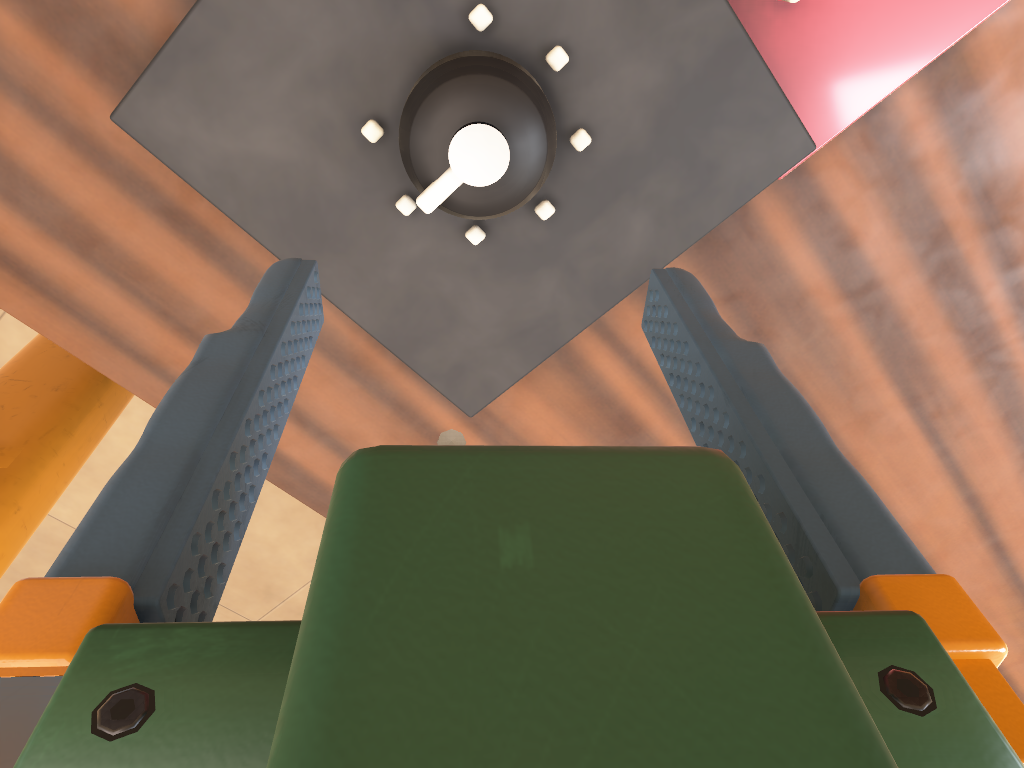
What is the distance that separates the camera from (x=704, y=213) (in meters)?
0.317

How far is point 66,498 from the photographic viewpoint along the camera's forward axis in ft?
5.076

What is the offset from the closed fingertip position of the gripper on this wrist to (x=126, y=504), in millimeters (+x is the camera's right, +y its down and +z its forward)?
(-44, 38, -80)

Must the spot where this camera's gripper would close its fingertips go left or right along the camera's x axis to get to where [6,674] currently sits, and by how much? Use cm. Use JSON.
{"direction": "left", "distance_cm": 4.3}

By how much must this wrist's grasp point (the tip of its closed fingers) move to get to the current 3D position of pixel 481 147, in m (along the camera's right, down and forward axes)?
(-0.005, -0.070, 0.092)

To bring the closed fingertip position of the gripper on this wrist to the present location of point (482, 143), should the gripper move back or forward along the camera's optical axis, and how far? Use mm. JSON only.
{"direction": "forward", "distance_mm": 91}

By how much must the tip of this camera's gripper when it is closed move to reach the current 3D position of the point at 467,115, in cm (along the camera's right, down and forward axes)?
(-1.1, -8.1, 8.9)

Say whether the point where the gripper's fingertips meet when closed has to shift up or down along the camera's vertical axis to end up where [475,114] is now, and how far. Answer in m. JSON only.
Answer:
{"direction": "up", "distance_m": 0.081}

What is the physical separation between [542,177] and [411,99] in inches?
2.39

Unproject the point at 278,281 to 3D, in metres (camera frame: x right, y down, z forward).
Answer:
(-0.051, -0.022, 0.146)

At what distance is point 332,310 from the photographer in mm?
386

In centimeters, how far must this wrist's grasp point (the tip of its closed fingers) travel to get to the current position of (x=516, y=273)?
16.5

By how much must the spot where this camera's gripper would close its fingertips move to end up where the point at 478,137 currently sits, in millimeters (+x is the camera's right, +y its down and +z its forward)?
(-7, -73, 90)

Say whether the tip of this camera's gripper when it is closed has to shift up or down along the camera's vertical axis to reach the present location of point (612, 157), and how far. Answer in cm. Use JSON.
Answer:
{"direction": "up", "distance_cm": 8.0}

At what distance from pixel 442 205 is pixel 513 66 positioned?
0.061 m

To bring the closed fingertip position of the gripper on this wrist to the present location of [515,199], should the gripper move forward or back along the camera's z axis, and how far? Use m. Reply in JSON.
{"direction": "forward", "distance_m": 0.112}

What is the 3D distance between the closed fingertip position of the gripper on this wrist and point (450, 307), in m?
0.172

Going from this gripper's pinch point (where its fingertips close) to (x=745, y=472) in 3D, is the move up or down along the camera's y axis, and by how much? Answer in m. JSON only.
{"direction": "down", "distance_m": 0.037}

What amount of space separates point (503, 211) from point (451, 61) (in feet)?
0.200

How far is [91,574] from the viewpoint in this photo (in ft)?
0.254
